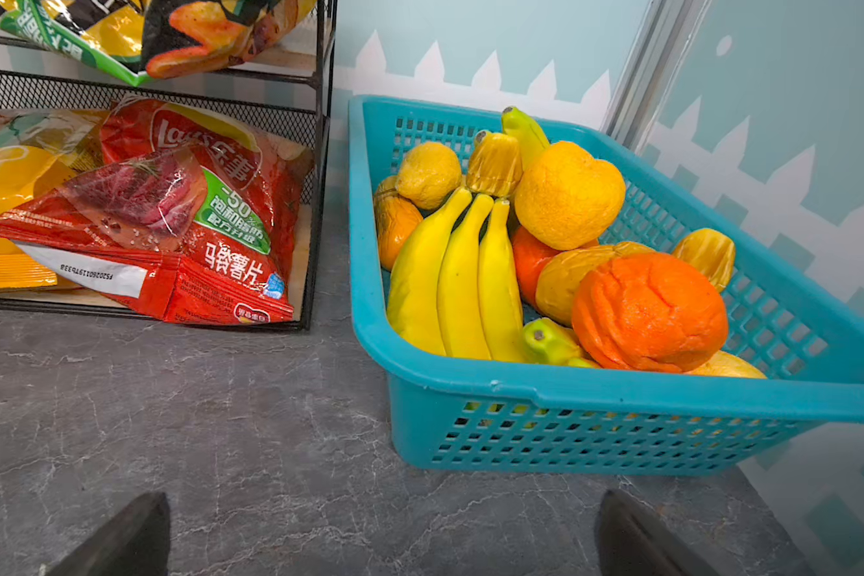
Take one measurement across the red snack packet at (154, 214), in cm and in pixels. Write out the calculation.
Actual size ≈ 13.8 cm
Edges: (127, 306), (186, 107)
Apparent size = √((186 − 127)² + (306 − 107)²) = 208 px
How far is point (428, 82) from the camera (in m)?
0.449
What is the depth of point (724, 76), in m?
0.362
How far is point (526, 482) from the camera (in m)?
0.240
